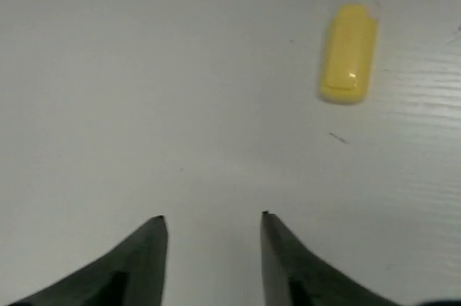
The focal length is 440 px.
the yellow marker at (353, 30) left or right of hand:
right
depth at the yellow marker at (353, 30):
20.9 centimeters
